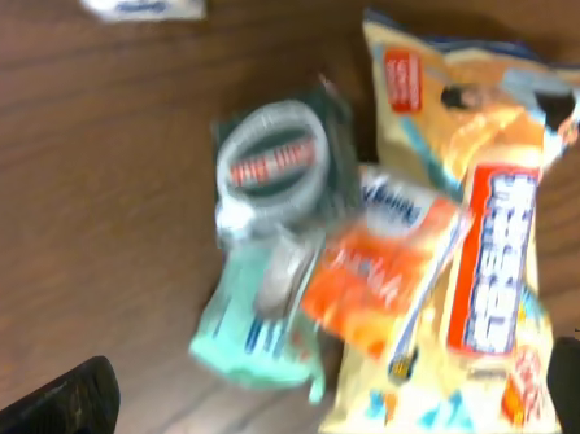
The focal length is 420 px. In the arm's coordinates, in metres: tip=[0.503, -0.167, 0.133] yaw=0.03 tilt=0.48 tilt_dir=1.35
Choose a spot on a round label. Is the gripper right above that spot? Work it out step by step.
Round label: at (280, 162)
Where the gripper would land: (295, 313)
Gap right in the image ≈ -0.008 m
Gap up in the image ≈ 0.068 m
Image right, in the arm's axes = (cos(yaw), sin(yaw)) = (cos(0.03), sin(0.03)) = (1.000, 0.030)
Image up, in the arm's axes = (-sin(yaw), cos(yaw)) = (-0.030, 1.000)
Move = gap right × image right + gap up × image up = -0.008 × (1.000, 0.030) + 0.068 × (-0.030, 1.000) = (-0.010, 0.068) m
New position = tip + move = (0.503, -0.167) + (-0.010, 0.068) = (0.493, -0.099) m
Length of the move = √((-0.010)² + 0.068²) = 0.069 m
Lined up (within 0.02 m)? 0.069 ≥ 0.02, so no
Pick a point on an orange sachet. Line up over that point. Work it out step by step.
Orange sachet: at (378, 266)
Where the gripper would land: (295, 313)
Gap right in the image ≈ 0.032 m
Gap up in the image ≈ 0.024 m
Image right, in the arm's axes = (cos(yaw), sin(yaw)) = (cos(0.03), sin(0.03)) = (1.000, 0.030)
Image up, in the arm's axes = (-sin(yaw), cos(yaw)) = (-0.030, 1.000)
Move = gap right × image right + gap up × image up = 0.032 × (1.000, 0.030) + 0.024 × (-0.030, 1.000) = (0.031, 0.025) m
New position = tip + move = (0.503, -0.167) + (0.031, 0.025) = (0.534, -0.142) m
Length of the move = √(0.031² + 0.025²) = 0.040 m
Lined up before moving (within 0.02 m)? 0.040 ≥ 0.02, so no
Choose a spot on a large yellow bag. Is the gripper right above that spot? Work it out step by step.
Large yellow bag: at (482, 117)
Where the gripper would land: (295, 313)
Gap right in the image ≈ 0.072 m
Gap up in the image ≈ 0.084 m
Image right, in the arm's axes = (cos(yaw), sin(yaw)) = (cos(0.03), sin(0.03)) = (1.000, 0.030)
Image up, in the arm's axes = (-sin(yaw), cos(yaw)) = (-0.030, 1.000)
Move = gap right × image right + gap up × image up = 0.072 × (1.000, 0.030) + 0.084 × (-0.030, 1.000) = (0.069, 0.086) m
New position = tip + move = (0.503, -0.167) + (0.069, 0.086) = (0.572, -0.081) m
Length of the move = √(0.069² + 0.086²) = 0.110 m
Lined up (within 0.02 m)? 0.110 ≥ 0.02, so no
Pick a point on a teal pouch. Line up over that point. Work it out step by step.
Teal pouch: at (251, 331)
Where the gripper would land: (295, 313)
Gap right in the image ≈ -0.020 m
Gap up in the image ≈ -0.007 m
Image right, in the arm's axes = (cos(yaw), sin(yaw)) = (cos(0.03), sin(0.03)) = (1.000, 0.030)
Image up, in the arm's axes = (-sin(yaw), cos(yaw)) = (-0.030, 1.000)
Move = gap right × image right + gap up × image up = -0.020 × (1.000, 0.030) + (-0.007) × (-0.030, 1.000) = (-0.020, -0.008) m
New position = tip + move = (0.503, -0.167) + (-0.020, -0.008) = (0.483, -0.175) m
Length of the move = √((-0.020)² + (-0.008)²) = 0.022 m
Lined up before moving (within 0.02 m)? 0.022 ≥ 0.02, so no
